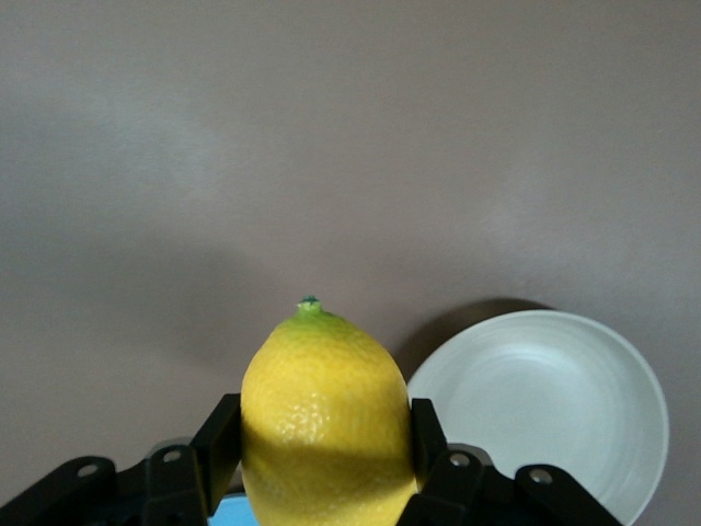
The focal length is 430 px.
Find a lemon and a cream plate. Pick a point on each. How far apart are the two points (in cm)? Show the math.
Lemon: pixel (326, 426), depth ≈ 12.7 cm
Cream plate: pixel (531, 386), depth ≈ 30.6 cm
Offset in the image plane ≈ 14.2 cm
Depth offset = 30.6 - 12.7 = 17.9 cm
Total distance = sqrt(offset in the image plane^2 + depth offset^2) = sqrt(14.2^2 + 17.9^2) = 22.8 cm
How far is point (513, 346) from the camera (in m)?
0.299
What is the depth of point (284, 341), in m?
0.148
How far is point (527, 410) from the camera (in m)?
0.308
